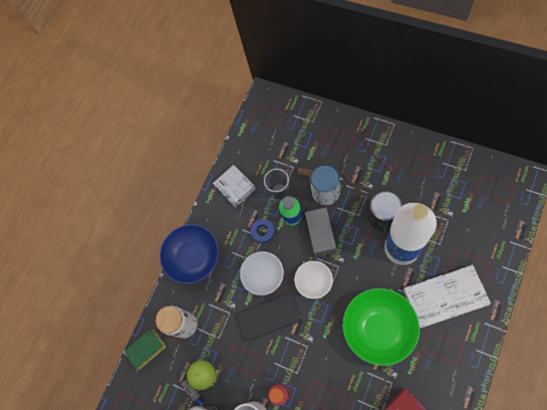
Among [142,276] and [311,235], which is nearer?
[311,235]

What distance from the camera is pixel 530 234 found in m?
1.27

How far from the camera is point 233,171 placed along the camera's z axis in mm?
1398

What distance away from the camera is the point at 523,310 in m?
1.83

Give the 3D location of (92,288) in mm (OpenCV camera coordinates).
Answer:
(-738, 342, 2058)

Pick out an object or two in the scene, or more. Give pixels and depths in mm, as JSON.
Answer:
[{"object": "bottle", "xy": [290, 210], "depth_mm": 1267}, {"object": "bowl", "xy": [261, 273], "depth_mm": 1322}]

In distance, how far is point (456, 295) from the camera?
121.4 cm

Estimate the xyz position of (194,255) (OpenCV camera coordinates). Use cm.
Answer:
(-21.3, 13.6, 136.0)

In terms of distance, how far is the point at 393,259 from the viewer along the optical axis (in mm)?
1269

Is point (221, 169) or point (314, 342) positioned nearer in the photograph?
point (314, 342)

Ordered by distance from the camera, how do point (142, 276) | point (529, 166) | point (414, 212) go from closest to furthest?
1. point (414, 212)
2. point (529, 166)
3. point (142, 276)

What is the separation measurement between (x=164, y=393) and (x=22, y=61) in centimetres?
193.4

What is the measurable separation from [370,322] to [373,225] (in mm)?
242

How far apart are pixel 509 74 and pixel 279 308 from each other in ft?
2.45

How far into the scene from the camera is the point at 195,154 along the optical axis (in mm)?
2195

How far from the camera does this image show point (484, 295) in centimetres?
120.7

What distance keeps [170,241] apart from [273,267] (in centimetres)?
28.7

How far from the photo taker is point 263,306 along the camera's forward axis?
1289 mm
